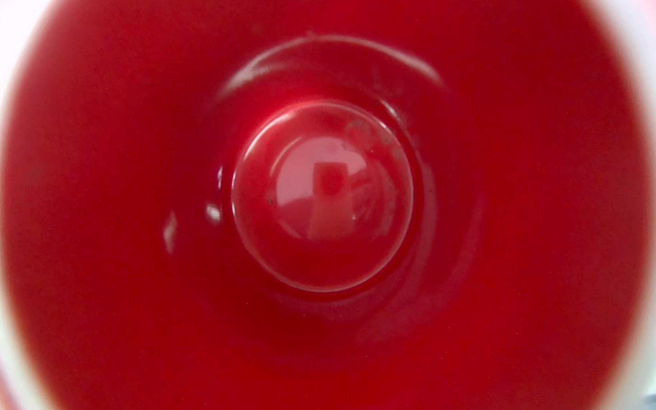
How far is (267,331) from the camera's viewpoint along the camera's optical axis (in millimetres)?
99

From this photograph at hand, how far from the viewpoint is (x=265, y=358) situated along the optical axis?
0.240 ft

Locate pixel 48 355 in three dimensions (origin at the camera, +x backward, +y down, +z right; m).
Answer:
(-0.046, 0.029, -0.057)

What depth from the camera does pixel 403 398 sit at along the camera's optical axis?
70 mm

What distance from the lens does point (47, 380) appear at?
44 mm

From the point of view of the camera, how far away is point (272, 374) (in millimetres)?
76

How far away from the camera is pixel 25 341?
0.044m

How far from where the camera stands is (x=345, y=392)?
2.90 inches

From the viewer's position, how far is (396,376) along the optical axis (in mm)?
78

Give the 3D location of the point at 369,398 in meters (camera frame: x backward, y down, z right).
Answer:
(-0.062, 0.045, 0.010)

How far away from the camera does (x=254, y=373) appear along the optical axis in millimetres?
68

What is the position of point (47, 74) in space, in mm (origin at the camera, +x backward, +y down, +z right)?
(-52, -29, -67)
